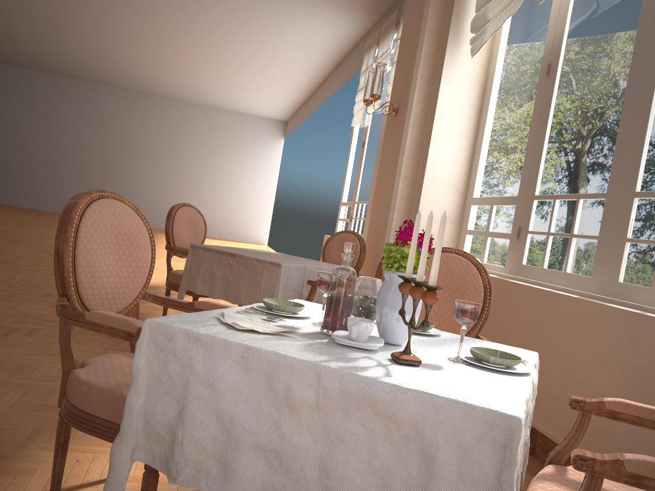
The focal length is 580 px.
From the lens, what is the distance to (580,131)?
312 centimetres

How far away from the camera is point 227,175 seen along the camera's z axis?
18339 millimetres

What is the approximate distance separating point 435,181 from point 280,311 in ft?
9.75

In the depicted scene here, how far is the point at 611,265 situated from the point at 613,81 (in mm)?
945

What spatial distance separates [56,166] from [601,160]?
56.9 feet

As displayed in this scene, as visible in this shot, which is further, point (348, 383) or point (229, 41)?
point (229, 41)

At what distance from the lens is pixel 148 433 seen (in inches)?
48.1

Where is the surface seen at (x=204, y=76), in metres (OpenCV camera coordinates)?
(-2.97, -4.07, 14.10)

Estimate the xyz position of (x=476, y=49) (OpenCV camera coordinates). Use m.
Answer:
(1.05, -1.38, 4.11)

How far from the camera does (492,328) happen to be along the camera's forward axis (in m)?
3.38

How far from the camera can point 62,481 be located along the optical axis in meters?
1.84

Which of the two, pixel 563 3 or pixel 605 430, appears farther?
pixel 563 3

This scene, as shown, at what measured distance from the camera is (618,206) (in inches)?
107

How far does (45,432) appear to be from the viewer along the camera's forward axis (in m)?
2.18

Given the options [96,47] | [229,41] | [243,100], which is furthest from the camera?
[243,100]

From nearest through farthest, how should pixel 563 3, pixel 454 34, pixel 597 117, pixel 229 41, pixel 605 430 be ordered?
pixel 605 430 → pixel 597 117 → pixel 563 3 → pixel 454 34 → pixel 229 41

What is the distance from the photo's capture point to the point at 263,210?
733 inches

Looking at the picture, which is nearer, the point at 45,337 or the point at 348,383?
the point at 348,383

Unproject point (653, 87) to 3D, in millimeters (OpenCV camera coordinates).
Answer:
(1461, -710, 2619)

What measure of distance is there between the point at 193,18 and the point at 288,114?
7444 mm

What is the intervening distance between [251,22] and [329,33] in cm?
129

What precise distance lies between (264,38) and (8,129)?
34.8 ft

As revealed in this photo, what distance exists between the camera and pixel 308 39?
9.90 meters
